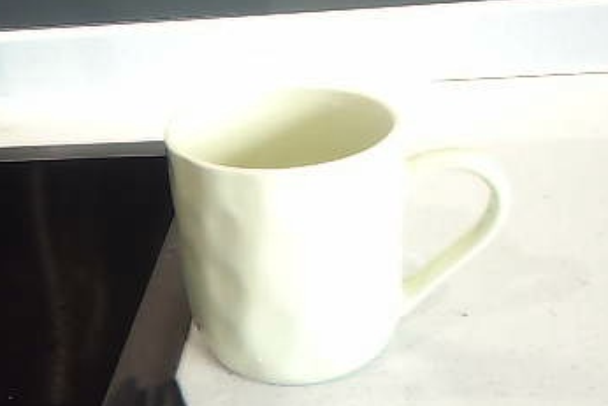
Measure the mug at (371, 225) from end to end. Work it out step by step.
Actual size ≈ 12.2 cm
Edges: (182, 253), (507, 206)
Apparent size = √((507 − 182)² + (253 − 206)²) = 328 px
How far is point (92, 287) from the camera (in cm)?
44.4
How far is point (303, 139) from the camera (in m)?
0.336
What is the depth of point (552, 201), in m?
0.415
